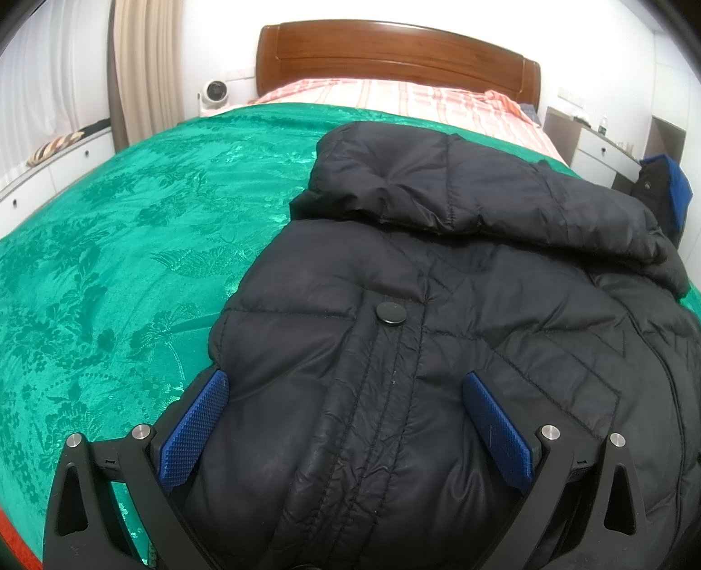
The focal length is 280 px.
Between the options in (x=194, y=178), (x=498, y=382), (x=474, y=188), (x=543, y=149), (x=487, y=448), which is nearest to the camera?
(x=487, y=448)

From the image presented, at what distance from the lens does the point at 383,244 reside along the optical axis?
0.157 metres

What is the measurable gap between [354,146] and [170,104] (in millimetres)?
2253

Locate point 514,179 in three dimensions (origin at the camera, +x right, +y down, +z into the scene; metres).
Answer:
(0.136, -0.088, 0.193)

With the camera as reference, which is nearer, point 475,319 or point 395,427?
point 395,427

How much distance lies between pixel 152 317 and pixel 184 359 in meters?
0.039

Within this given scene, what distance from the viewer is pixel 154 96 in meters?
1.293

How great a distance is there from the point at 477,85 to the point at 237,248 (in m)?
1.834

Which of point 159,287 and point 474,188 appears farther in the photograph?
point 474,188

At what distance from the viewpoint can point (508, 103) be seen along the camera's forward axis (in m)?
1.198

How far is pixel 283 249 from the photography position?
148 mm

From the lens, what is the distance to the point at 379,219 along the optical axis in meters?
0.174

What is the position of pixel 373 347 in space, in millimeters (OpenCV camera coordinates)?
(9, 24, 106)

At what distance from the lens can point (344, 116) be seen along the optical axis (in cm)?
69.8

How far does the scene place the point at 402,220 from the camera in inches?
6.85

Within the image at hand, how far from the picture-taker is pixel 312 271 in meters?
0.132

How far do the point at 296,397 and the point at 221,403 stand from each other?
3.0 centimetres

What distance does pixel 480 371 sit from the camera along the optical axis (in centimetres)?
9.7

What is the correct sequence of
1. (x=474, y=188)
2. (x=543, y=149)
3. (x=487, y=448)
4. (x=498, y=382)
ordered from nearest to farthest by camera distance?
1. (x=487, y=448)
2. (x=498, y=382)
3. (x=474, y=188)
4. (x=543, y=149)

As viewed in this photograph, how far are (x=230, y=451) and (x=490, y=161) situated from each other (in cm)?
27.3

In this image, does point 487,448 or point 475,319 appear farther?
point 475,319

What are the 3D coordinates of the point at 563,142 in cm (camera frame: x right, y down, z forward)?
(135.2, -91.1, 121.8)

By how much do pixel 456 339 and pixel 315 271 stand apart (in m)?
0.071
